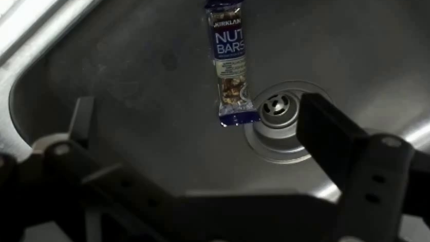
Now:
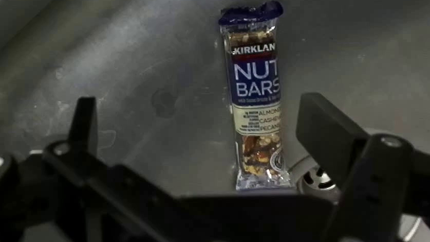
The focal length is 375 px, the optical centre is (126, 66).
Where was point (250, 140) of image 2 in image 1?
[227, 81]
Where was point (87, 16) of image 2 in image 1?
[118, 6]
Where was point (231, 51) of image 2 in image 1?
[213, 25]
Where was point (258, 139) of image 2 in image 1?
[232, 80]
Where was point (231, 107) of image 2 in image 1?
[214, 61]
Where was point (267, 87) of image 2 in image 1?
[236, 46]
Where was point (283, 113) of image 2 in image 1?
[247, 62]
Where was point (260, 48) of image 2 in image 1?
[231, 22]
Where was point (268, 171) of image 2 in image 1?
[239, 101]
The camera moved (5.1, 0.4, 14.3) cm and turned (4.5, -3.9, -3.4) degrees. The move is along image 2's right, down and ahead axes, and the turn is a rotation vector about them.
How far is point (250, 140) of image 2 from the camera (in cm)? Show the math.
In image 1: (227, 81)
Lens distortion: small
Corrected for the turn = (227, 81) rotated by (-4.5, 3.9, 3.4) degrees = (254, 118)
Shift in y = 118 − 140 = -22 px
Pixels from centre = 118 − 66 = 52 px
Depth = (focal length × move down − pixels from centre × move ahead) ÷ shift = (375 × 0.4 − 52 × 14.3) ÷ (-22) = (150 − 743.6) ÷ (-22) = -593.6 ÷ (-22) = 27.0 cm
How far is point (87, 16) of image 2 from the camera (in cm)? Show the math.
In image 1: (118, 6)
Lens distortion: small
Corrected for the turn = (118, 6) rotated by (-4.5, 3.9, 3.4) degrees = (146, 36)
Shift in x = 146 − 87 = 59 px
Pixels from centre = 146 − 126 = 20 px
Depth = (focal length × move right − pixels from centre × move ahead) ÷ shift = (375 × 5.1 − 20 × 14.3) ÷ 59 = (1912.5 − 286) ÷ 59 = 1626.5 ÷ 59 = 27.6 cm
